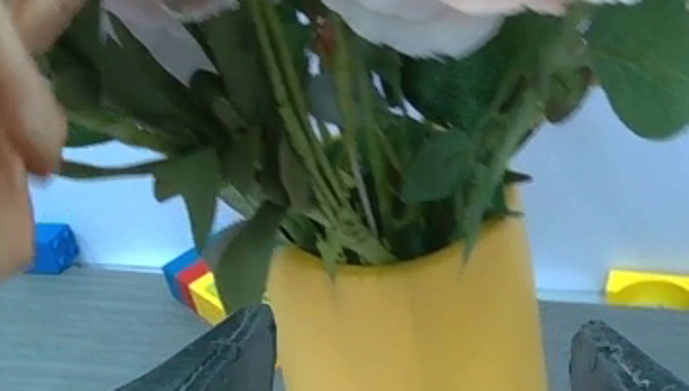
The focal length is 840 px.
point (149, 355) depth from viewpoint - 64.9 centimeters
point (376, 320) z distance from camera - 26.4 centimeters
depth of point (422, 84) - 22.7 centimeters
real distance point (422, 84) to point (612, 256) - 43.4 centimeters
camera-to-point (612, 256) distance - 61.3 centimeters
